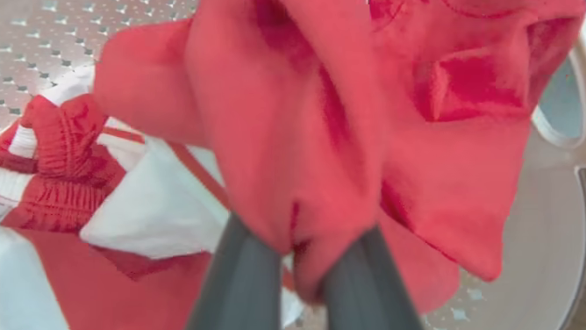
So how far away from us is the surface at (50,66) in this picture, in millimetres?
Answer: about 225 millimetres
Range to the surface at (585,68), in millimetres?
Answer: about 142 millimetres
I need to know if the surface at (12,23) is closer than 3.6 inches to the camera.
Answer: no
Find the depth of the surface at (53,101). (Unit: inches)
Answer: about 9.4 inches
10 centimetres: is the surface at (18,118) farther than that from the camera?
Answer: yes
